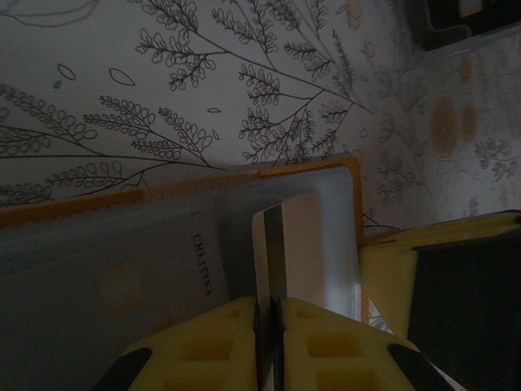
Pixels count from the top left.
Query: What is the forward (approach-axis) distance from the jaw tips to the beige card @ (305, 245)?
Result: 1.3 in forward.
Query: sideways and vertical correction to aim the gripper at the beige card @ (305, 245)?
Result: Approximately 0.6 in right and 0.1 in up.
